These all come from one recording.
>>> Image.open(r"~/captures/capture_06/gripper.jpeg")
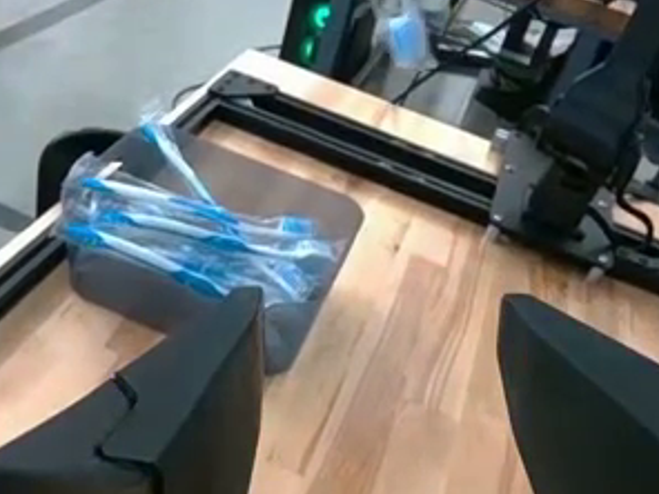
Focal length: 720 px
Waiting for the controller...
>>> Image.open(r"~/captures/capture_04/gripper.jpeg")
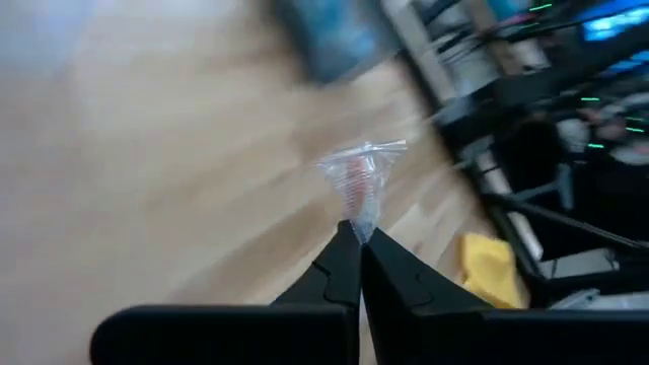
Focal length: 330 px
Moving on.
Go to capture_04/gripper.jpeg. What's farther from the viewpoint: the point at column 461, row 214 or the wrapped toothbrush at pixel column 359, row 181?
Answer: the point at column 461, row 214
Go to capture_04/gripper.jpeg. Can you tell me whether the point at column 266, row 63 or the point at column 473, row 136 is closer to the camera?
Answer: the point at column 266, row 63
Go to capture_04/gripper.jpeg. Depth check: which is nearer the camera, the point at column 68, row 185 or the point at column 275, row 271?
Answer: the point at column 68, row 185
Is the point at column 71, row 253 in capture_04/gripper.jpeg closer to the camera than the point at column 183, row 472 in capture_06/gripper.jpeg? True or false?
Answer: false
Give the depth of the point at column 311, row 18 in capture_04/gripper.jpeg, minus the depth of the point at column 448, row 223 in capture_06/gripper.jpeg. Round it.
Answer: -31 cm
